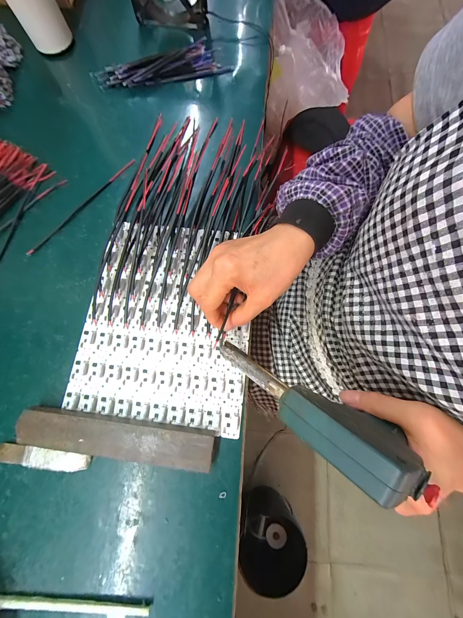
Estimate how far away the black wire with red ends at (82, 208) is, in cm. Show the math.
Opposite edges: (27, 256), (135, 160)
Real size ≈ 20.2 cm
Size in pixels = √((135 − 27)² + (256 − 160)²) = 144 px
Focal length ≈ 230 px
Distance = focal length × real size ÷ size in pixels = 230 × 20.2 ÷ 144 = 32.3 cm
